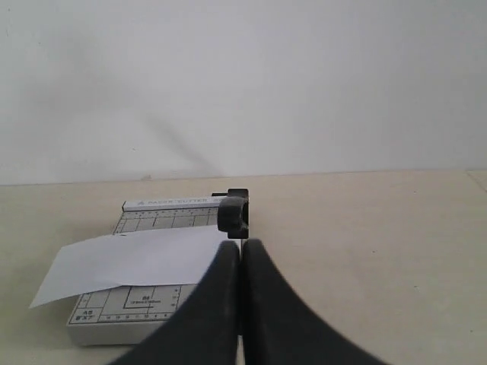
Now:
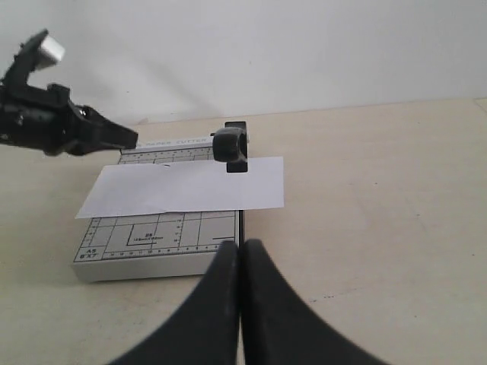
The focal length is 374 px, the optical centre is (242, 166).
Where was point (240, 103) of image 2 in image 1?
[241, 164]
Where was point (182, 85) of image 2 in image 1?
[186, 145]
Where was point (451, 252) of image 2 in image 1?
[449, 327]
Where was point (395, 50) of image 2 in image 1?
[389, 122]
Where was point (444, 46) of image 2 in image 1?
[436, 120]
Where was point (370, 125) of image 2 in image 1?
[366, 191]
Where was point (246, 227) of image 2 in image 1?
hidden
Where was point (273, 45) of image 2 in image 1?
[275, 112]
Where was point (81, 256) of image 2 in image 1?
[77, 318]
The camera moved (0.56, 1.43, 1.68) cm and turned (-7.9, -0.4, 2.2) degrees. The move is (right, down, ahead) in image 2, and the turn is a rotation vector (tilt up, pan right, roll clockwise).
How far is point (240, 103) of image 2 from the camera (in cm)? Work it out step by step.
In image 1: (241, 164)
Lens distortion: small
Corrected for the turn = (241, 164) rotated by (7.9, 0.4, -2.2) degrees = (243, 112)
Disparity in y = 112 − 103 = 9 px, too small to triangulate
Estimated depth ≈ 68.9 cm
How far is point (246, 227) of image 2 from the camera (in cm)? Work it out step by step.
In image 1: hidden, so can't triangulate
Estimated depth ≈ 46.6 cm
